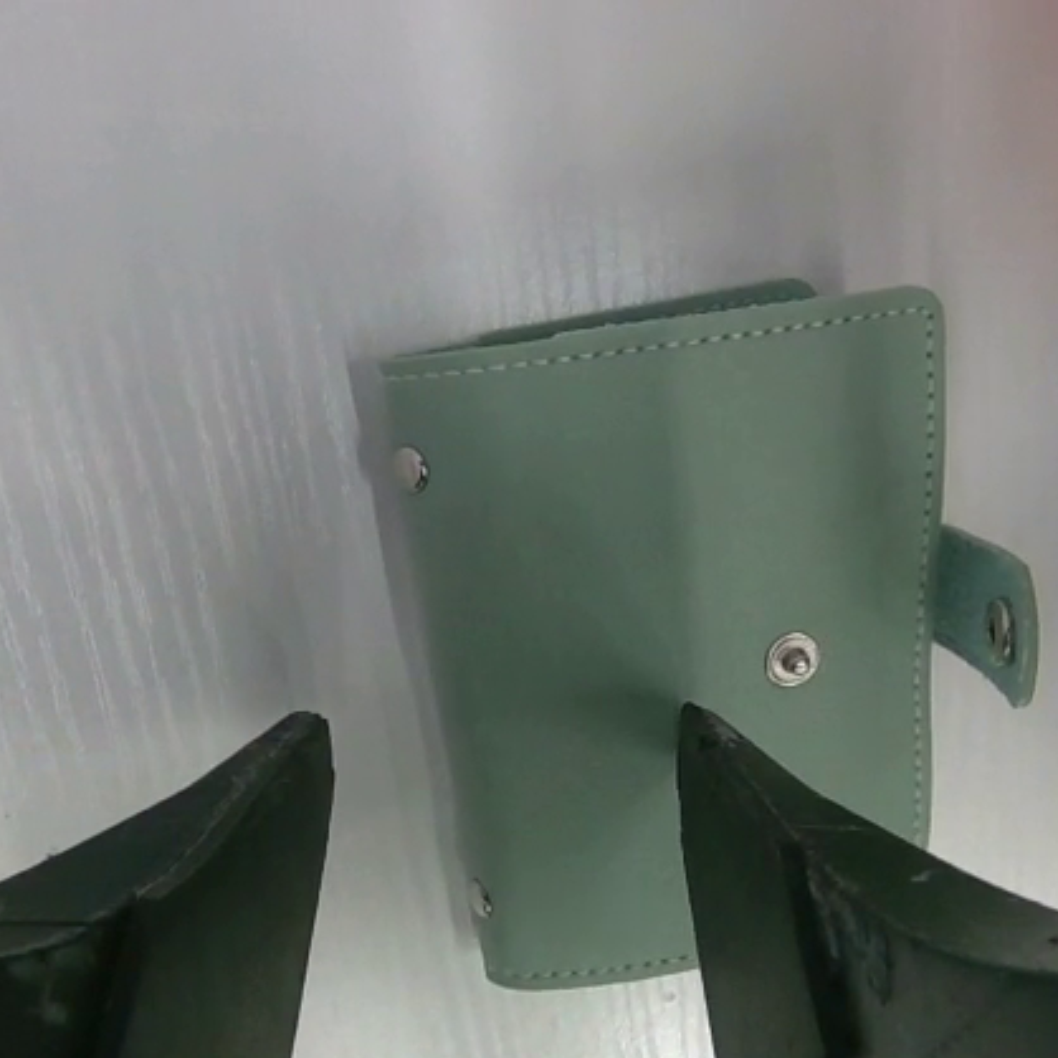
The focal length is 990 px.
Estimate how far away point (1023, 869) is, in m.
0.20
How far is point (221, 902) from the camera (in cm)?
9.2
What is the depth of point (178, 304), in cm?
13.9
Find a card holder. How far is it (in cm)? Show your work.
Location: (674, 504)
Edge pixels: (433, 679), (1026, 572)
Span in the image = √((1026 - 433)² + (679 - 572)²) = 603 px
True span ≈ 9.0 cm
Depth = focal length × true span / span in the image = 990 × 9.0 / 603 = 14.8 cm
